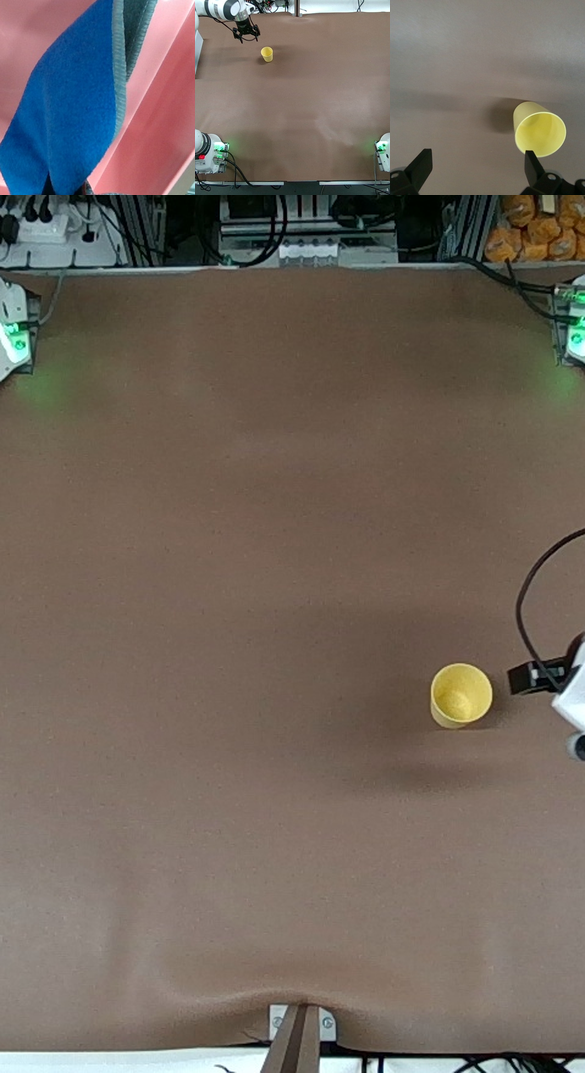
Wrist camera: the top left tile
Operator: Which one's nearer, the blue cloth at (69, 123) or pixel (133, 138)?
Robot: blue cloth at (69, 123)
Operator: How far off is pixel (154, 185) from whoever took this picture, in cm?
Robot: 22.6
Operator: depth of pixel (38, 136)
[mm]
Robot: 167
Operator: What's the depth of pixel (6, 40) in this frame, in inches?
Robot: 9.0
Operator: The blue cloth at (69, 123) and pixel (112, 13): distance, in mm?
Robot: 61
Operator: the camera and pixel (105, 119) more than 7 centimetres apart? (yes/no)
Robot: yes
